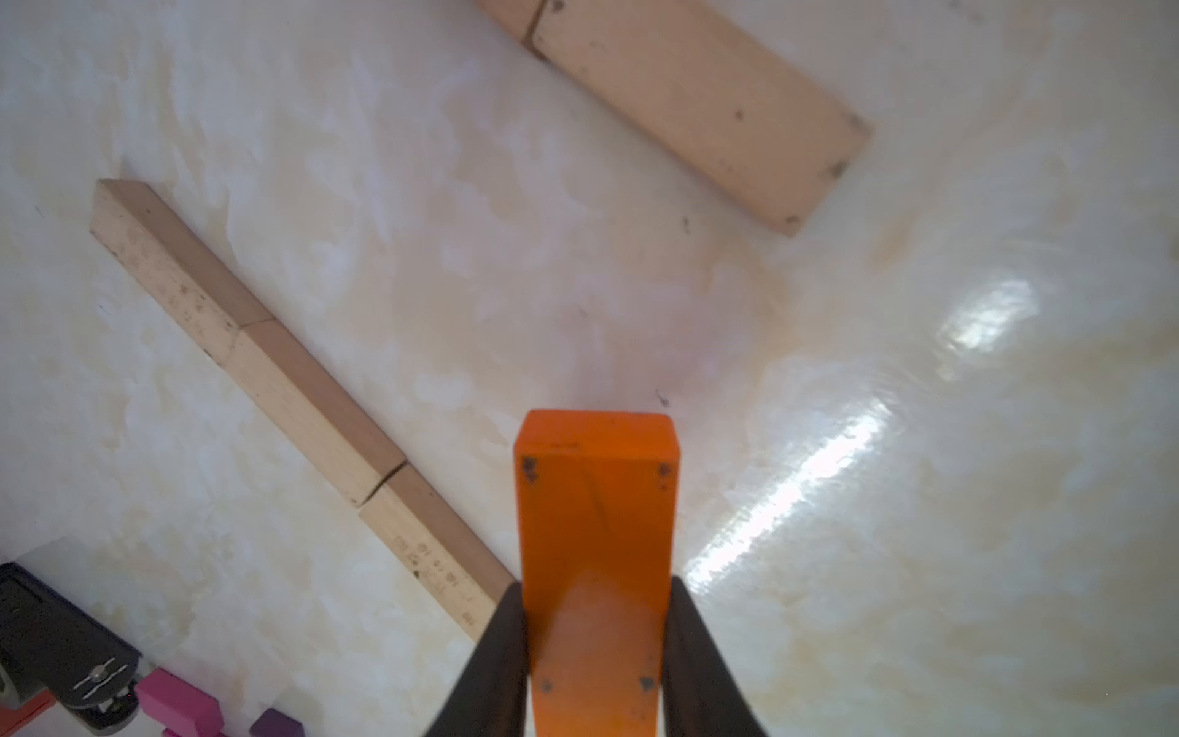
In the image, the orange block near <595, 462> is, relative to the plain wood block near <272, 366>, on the right.
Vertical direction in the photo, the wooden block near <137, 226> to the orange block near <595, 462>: down.
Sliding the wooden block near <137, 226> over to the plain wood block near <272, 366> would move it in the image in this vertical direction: down.
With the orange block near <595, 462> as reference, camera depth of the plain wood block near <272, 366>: farther.
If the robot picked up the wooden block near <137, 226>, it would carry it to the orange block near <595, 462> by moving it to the right in the frame.
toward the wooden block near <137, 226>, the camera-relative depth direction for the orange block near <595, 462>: farther
